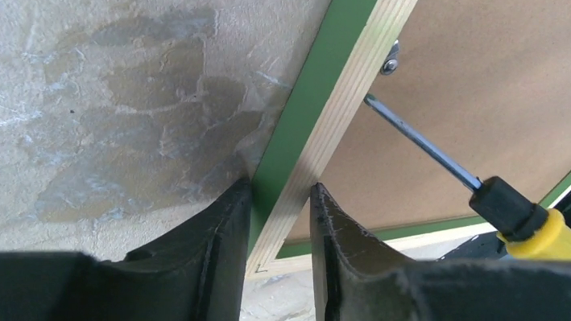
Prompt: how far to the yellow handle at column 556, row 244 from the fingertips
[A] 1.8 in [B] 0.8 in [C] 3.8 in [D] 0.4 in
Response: [C]

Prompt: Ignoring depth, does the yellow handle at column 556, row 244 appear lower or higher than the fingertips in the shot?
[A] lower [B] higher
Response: [A]

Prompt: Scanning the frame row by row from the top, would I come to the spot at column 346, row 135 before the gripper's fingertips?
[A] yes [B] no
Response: [A]

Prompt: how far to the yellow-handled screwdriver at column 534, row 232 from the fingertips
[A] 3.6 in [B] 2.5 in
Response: [A]

